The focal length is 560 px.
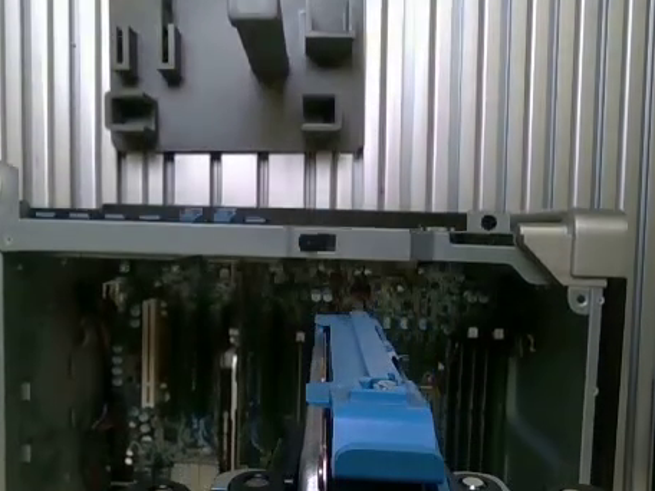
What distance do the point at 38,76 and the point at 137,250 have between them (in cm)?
25.8

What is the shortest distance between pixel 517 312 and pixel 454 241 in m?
0.151

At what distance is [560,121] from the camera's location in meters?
0.475

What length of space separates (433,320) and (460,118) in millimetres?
169

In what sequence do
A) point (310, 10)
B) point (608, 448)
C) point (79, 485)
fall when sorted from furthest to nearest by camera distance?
point (310, 10)
point (79, 485)
point (608, 448)

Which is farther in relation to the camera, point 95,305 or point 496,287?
point 496,287

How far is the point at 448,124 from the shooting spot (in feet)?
1.550

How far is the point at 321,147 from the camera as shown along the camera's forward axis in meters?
0.465

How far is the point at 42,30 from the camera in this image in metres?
0.461

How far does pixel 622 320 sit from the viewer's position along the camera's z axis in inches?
12.31

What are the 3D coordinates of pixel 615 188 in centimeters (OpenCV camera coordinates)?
(24.1, -4.7, 47.8)

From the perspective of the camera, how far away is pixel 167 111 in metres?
0.458

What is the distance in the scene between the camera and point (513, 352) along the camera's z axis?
1.497 ft

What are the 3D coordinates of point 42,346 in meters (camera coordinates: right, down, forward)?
(-0.182, 0.065, 0.349)

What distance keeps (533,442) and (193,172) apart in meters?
0.339

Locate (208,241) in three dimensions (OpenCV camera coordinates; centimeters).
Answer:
(-6.3, -0.2, 29.9)

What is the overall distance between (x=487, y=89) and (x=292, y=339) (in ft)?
0.857

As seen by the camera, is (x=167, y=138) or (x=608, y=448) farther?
(x=167, y=138)

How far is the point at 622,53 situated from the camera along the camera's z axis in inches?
18.78

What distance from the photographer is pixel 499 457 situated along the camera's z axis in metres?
0.463

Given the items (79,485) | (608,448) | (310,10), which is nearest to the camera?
(608,448)

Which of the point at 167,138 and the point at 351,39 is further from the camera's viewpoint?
the point at 167,138

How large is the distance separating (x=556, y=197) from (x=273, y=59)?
10.12 inches
